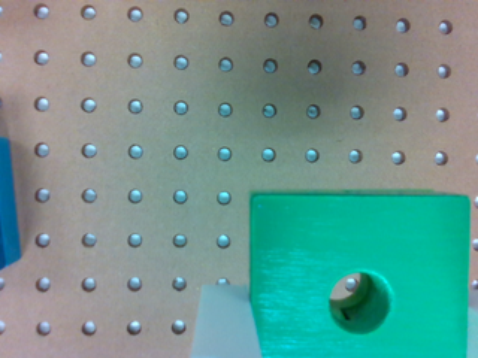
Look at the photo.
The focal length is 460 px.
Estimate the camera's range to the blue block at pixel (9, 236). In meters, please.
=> 0.245 m.
